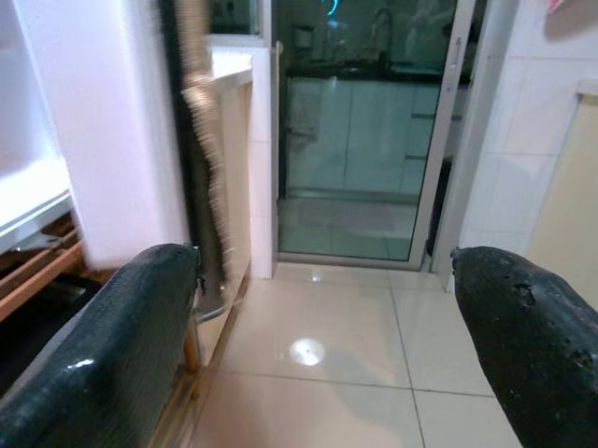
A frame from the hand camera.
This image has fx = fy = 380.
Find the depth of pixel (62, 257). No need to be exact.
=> Around 44cm.
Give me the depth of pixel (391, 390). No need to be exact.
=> Roughly 96cm.
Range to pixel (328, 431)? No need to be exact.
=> Depth: 87cm.
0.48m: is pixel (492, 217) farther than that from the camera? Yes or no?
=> Yes
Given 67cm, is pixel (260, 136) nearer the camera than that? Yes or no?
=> No
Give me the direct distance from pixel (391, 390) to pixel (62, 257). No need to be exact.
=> About 82cm.
